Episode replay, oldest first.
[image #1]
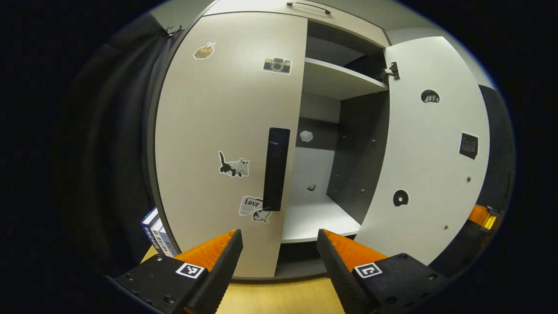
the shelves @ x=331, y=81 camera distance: 34 cm.
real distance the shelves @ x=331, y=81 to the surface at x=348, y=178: 34 cm.
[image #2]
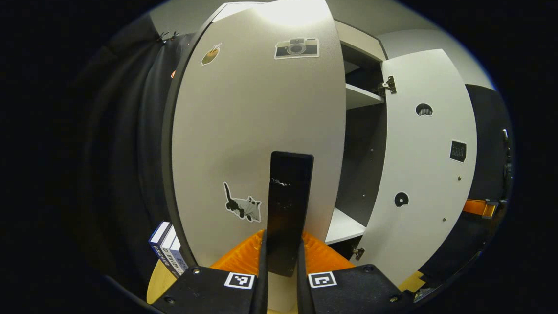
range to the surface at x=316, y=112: 12 cm.
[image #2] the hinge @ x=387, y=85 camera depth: 30 cm.
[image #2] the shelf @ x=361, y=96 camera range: 33 cm.
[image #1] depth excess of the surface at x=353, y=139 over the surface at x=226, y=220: 20 cm.
